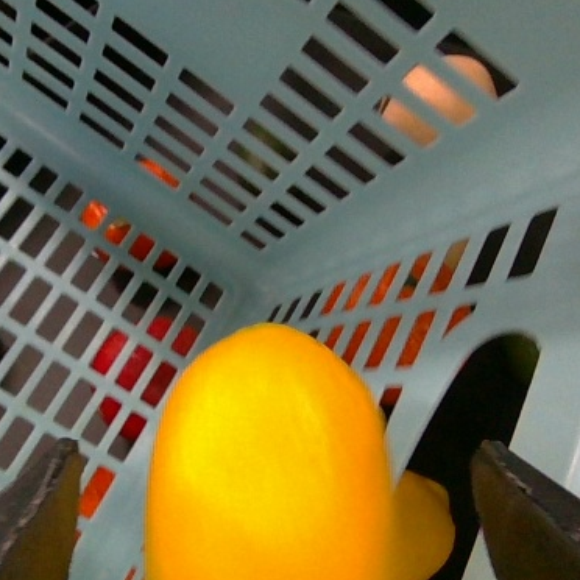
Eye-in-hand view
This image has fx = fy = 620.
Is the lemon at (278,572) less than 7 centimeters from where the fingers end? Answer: yes
